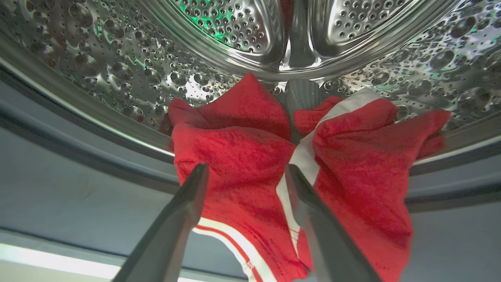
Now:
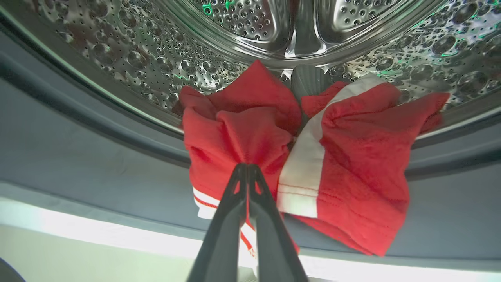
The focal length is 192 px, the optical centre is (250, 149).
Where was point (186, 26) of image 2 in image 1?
[178, 37]
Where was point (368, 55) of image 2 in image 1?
[364, 69]
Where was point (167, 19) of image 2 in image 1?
[159, 31]
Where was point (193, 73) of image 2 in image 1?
[183, 85]
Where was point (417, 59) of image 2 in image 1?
[415, 73]
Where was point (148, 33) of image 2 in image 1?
[137, 44]
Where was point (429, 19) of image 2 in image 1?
[425, 33]
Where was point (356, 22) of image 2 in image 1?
[351, 35]
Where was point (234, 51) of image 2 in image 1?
[227, 63]
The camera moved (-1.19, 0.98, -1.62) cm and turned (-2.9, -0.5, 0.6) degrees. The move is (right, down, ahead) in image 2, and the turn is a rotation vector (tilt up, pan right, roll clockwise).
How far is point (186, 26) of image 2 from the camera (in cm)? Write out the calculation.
Same point in image 1: (178, 37)
Lens distortion: small
Without the rotation = (178, 37) rotated by (2.9, 0.5, -0.6) degrees = (176, 25)
Disparity in x = 176 - 186 = -10 px
Pixels from centre = 176 - 250 = -74 px
Depth = (focal length · move right - pixels from centre · move ahead) / disparity = (192 · (-1.19) - (-74) · (-1.62)) / (-10) = (-228.48 - 119.88) / (-10) = -348.36 / (-10) = 34.8 cm
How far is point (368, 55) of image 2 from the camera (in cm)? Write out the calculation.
Same point in image 1: (364, 69)
Lens distortion: small
Without the rotation = (364, 69) rotated by (2.9, 0.5, -0.6) degrees = (368, 56)
Disparity in y = 56 - 55 = 1 px, too small to triangulate
Depth by eye ≈ 30.9 cm
